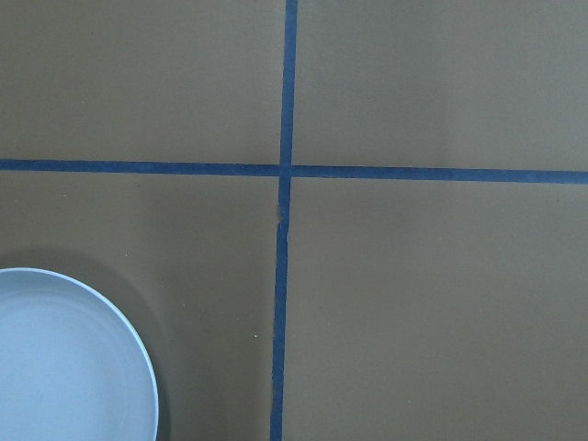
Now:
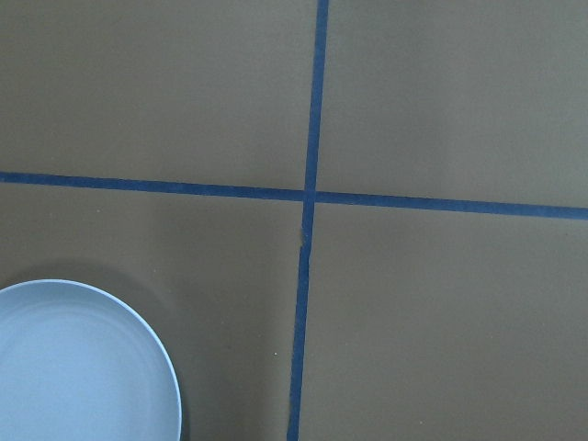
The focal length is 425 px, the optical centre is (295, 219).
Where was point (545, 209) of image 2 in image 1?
[534, 175]
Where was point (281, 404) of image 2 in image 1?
[263, 389]
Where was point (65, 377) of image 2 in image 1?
[38, 368]
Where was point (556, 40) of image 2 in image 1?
out of view
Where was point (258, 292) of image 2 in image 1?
[235, 273]
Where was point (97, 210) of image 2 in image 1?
[64, 194]
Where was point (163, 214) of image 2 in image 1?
[132, 195]
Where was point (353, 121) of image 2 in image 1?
[328, 89]
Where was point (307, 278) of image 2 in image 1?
[285, 257]
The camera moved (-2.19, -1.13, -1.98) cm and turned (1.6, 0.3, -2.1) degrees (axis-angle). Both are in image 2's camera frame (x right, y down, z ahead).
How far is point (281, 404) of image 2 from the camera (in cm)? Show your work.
Match in image 1: (263, 389)
Lens distortion: small
With the camera's turn undone = (263, 389) rotated by (-1.6, -0.3, 2.1) degrees = (254, 402)
Disparity in x = 254 - 281 = -27 px
Pixels from centre = 254 - 295 = -41 px
Depth = (focal length * move right - pixels from centre * move ahead) / disparity = (425 * (-2.19) - (-41) * (-1.98)) / (-27) = (-930.75 - 81.18) / (-27) = -1011.93 / (-27) = 37.5 cm
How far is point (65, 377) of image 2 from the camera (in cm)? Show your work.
Match in image 1: (38, 368)
Lens distortion: small
With the camera's turn undone = (38, 368) rotated by (-1.6, -0.3, 2.1) degrees = (27, 372)
Disparity in x = 27 - 65 = -38 px
Pixels from centre = 27 - 295 = -268 px
Depth = (focal length * move right - pixels from centre * move ahead) / disparity = (425 * (-2.19) - (-268) * (-1.98)) / (-38) = (-930.75 - 530.64) / (-38) = -1461.39 / (-38) = 38.5 cm
